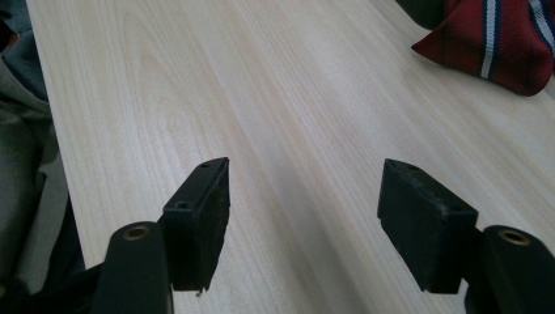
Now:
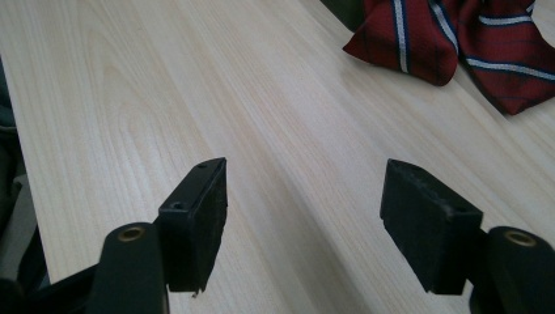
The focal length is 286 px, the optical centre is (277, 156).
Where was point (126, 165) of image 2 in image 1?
[165, 167]
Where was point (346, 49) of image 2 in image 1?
[415, 47]
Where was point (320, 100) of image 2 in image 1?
[380, 105]
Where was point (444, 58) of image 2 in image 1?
[539, 64]
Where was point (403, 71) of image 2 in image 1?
[482, 76]
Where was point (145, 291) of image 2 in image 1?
on the gripper
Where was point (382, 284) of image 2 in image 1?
out of view
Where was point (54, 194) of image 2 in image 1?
[91, 193]
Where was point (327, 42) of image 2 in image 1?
[390, 37]
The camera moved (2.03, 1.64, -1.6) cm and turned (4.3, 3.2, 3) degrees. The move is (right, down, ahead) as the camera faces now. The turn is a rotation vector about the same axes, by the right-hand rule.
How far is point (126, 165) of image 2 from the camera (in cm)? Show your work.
Match in image 1: (165, 167)
Lens distortion: small
Without the rotation = (165, 167) rotated by (-4.3, -3.2, -3) degrees = (147, 196)
Disparity in y = 196 − 165 = 31 px
Pixels from centre = 196 − 156 = 40 px
Depth = (focal length × move down − pixels from centre × move ahead) ÷ disparity = (286 × 1.64 − 40 × (-1.6)) ÷ 31 = (469.04 − (-64)) ÷ 31 = 533.04 ÷ 31 = 17.2 cm
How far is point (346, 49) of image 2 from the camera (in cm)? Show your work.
Match in image 1: (415, 47)
Lens distortion: small
Without the rotation = (415, 47) rotated by (-4.3, -3.2, -3) degrees = (388, 67)
Disparity in x = 388 − 346 = 42 px
Pixels from centre = 388 − 277 = 111 px
Depth = (focal length × move right − pixels from centre × move ahead) ÷ disparity = (286 × 2.03 − 111 × (-1.6)) ÷ 42 = (580.58 − (-177.6)) ÷ 42 = 758.18 ÷ 42 = 18.1 cm
